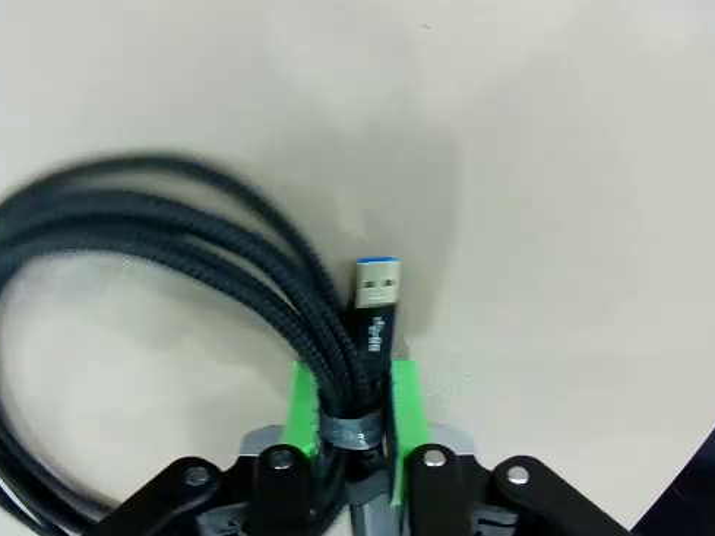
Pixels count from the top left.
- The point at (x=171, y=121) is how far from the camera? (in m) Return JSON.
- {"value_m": 0.12}
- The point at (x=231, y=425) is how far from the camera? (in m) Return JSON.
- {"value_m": 0.16}
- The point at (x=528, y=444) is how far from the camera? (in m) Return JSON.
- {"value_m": 0.17}
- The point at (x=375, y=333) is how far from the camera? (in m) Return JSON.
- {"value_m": 0.14}
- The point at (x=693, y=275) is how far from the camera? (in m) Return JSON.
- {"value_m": 0.16}
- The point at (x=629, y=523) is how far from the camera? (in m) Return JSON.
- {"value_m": 0.20}
